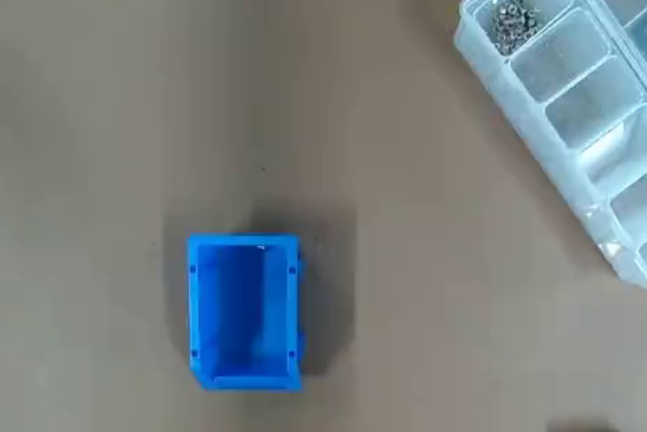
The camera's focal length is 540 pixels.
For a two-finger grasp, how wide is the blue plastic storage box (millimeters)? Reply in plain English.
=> I'd put it at 115 millimetres.
